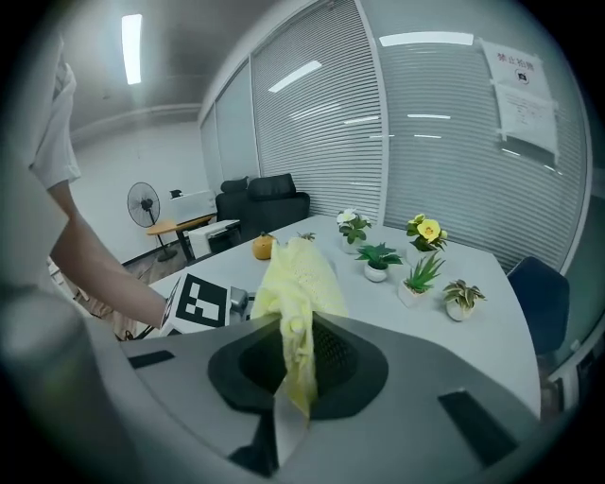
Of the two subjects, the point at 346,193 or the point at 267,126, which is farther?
the point at 267,126

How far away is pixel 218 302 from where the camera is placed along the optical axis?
0.140m

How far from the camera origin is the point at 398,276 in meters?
0.346

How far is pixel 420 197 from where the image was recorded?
540 millimetres

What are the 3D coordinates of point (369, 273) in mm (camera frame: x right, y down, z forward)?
(171, 84, 333)

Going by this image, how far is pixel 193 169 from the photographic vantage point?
7.662 feet

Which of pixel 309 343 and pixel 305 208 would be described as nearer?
pixel 309 343

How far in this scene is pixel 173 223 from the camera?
108.1cm

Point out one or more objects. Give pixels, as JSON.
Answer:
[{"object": "cloth", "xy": [298, 283]}]

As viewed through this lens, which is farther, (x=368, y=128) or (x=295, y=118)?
(x=295, y=118)

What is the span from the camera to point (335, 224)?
2.453 ft

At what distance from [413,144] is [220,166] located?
2347mm

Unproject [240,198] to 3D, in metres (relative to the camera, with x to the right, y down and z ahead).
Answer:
(-0.590, -0.401, 1.294)

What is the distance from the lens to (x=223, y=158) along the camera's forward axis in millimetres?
1739

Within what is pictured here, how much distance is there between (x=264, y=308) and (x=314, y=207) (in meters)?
0.935

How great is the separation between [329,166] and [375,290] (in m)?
0.745

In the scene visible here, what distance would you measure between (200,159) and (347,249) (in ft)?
11.243

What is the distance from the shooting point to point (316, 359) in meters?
0.094
